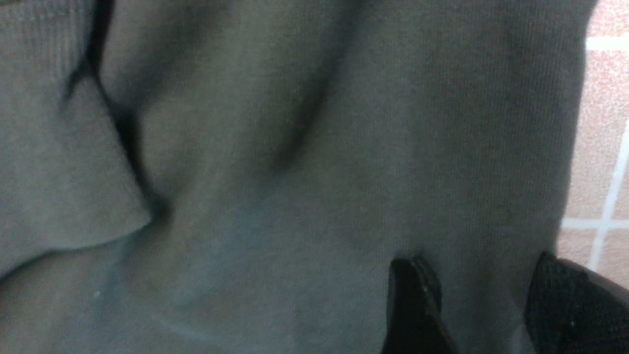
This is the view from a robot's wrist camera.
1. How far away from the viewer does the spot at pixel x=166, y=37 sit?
Approximately 10.2 cm
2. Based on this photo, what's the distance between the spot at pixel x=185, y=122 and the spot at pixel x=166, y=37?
Approximately 2.0 cm
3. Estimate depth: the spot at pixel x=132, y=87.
Approximately 10.6 cm
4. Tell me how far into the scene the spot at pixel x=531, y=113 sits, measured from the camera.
Approximately 10.6 cm
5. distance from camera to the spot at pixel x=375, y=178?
Approximately 11.3 cm
